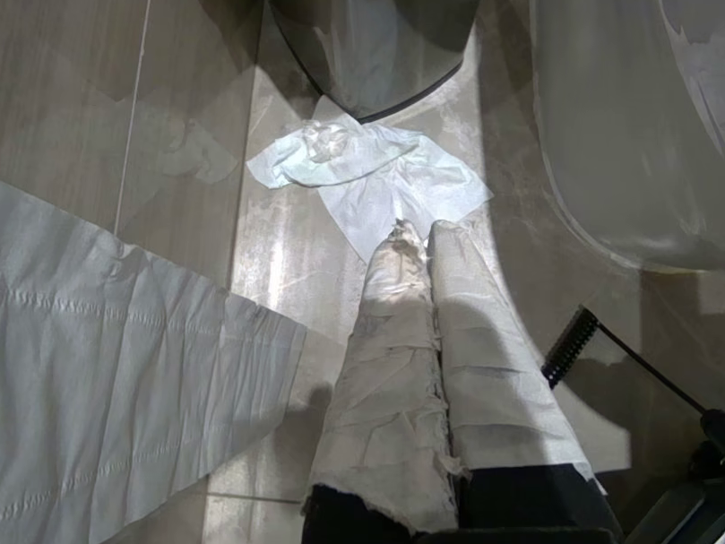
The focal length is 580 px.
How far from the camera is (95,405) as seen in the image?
17.4 centimetres

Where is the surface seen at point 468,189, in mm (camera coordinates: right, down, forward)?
(112, -89, 632)

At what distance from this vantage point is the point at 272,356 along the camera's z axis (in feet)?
1.391

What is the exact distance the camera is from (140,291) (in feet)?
0.632

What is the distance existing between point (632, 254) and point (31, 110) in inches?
21.58

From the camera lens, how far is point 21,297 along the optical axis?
0.439ft

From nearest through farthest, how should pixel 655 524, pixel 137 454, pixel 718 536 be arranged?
pixel 137 454 < pixel 718 536 < pixel 655 524

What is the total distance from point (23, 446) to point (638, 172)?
1.632 ft

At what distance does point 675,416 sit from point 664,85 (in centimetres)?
39.9

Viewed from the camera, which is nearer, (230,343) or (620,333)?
(230,343)

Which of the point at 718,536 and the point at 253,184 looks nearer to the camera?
the point at 718,536

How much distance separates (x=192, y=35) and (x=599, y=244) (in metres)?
0.449

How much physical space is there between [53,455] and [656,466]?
1.980 feet

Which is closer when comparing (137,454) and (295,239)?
(137,454)

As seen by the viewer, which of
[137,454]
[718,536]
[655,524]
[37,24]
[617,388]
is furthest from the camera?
[617,388]

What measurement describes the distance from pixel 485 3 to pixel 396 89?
17.6 cm

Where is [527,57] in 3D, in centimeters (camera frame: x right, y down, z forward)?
(18.3, -23.9, 65.1)

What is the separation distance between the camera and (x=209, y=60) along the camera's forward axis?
51.2 cm

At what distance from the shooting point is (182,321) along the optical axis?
238 mm

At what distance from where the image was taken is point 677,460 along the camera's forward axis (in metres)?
0.593

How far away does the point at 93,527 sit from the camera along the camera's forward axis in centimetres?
17.9

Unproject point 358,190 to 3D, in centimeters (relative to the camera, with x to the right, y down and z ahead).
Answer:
(-0.7, -8.8, 63.2)

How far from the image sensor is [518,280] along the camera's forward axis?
0.620 m
